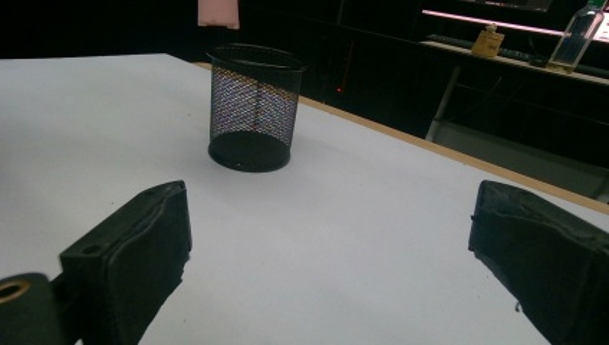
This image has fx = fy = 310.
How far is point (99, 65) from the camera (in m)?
0.499
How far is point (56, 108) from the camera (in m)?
0.336
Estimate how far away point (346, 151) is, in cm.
36.7
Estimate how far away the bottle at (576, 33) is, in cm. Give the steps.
Real size ~ 7.6 cm
Edge pixels: (567, 28), (589, 41)
Size in pixels = sqrt((589 - 567)**2 + (41 - 28)**2) = 26 px
Depth = focal length * real size / size in pixels = 310 * 7.6 / 26 = 90.6 cm
